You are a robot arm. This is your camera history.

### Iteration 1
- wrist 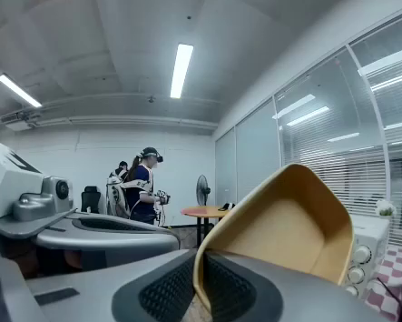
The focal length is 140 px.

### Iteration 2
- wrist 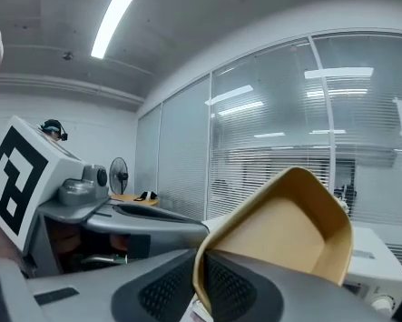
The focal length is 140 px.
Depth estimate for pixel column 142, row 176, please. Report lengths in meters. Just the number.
2.56
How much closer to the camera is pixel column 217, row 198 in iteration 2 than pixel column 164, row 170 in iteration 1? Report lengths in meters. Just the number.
2.02
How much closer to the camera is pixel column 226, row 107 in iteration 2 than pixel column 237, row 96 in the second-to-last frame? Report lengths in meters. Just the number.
1.31
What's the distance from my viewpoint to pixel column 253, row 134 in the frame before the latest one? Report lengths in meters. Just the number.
2.13
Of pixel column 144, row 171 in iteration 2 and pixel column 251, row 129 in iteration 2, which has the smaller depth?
pixel column 251, row 129 in iteration 2
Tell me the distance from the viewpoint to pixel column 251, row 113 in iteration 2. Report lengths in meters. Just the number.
1.17
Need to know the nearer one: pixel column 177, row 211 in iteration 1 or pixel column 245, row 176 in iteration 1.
pixel column 245, row 176 in iteration 1
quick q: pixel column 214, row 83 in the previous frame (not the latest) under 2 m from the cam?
Nope
